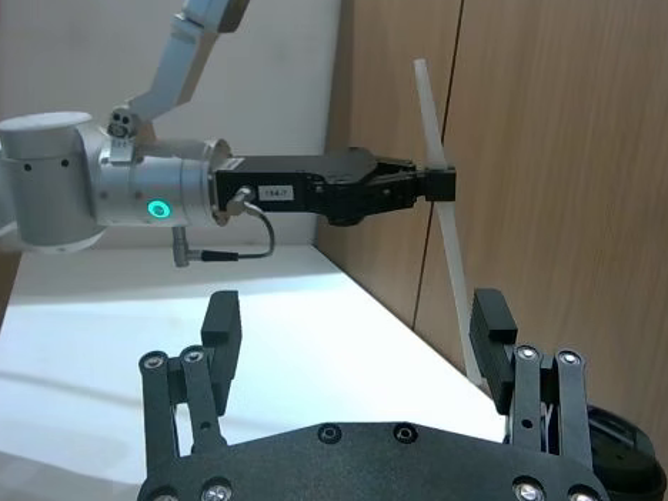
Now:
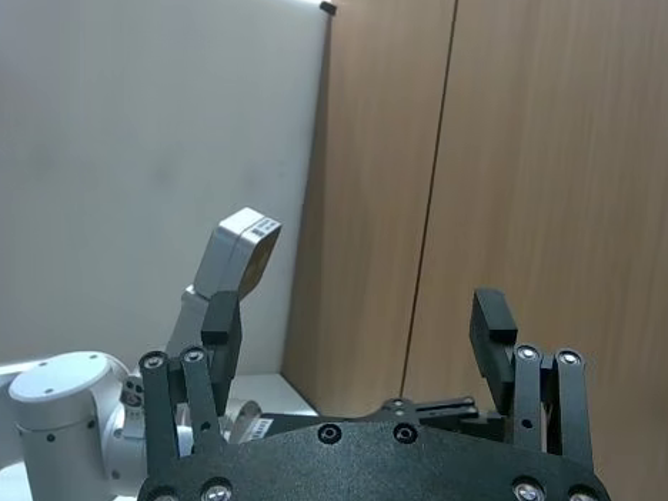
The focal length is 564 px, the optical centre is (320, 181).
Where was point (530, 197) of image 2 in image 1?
[554, 33]
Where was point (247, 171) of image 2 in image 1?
[276, 47]
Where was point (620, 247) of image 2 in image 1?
[642, 67]
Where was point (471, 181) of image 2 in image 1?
[497, 28]
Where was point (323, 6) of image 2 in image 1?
out of view
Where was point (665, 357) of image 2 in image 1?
out of view
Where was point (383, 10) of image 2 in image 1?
out of view
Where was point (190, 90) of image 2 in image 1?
out of view
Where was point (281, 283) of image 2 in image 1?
hidden
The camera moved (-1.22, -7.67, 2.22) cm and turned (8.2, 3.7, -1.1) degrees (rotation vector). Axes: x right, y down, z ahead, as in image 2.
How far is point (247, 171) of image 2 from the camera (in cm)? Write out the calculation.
Match in image 1: (276, 47)
Lens distortion: small
Without the rotation = (276, 47) rotated by (-8.2, -3.7, 1.1) degrees = (242, 128)
Shift in y = 128 - 171 = -43 px
Pixels from centre = 128 - 181 = -53 px
Depth = (focal length * move down - pixels from centre * move ahead) / shift = (564 * (-7.67) - (-53) * 2.22) / (-43) = (-4325.88 - (-117.66)) / (-43) = -4208.22 / (-43) = 97.9 cm
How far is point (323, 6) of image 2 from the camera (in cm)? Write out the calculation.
Match in image 1: out of view, so can't triangulate
Estimated depth ~ 99.6 cm
